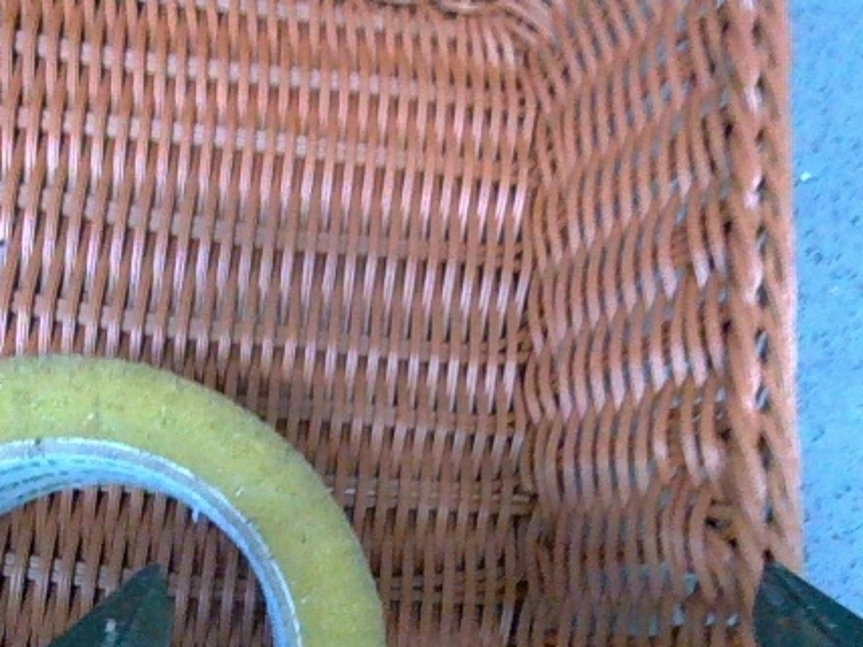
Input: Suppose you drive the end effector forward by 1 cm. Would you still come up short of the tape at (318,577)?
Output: Yes.
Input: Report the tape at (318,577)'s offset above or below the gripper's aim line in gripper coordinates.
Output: 2.2 cm down.
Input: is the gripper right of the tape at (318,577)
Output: Yes.
